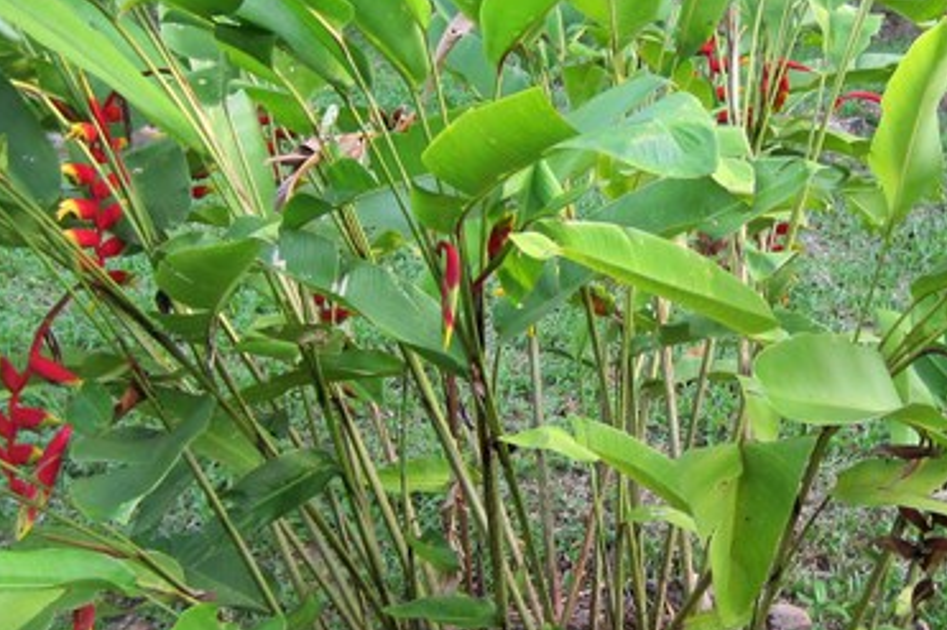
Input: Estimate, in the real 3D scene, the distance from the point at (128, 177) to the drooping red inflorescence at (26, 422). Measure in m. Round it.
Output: Approximately 0.3m.
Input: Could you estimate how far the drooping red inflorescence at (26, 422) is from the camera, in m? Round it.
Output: Approximately 1.7m.
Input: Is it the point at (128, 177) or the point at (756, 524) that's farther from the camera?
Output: The point at (128, 177).
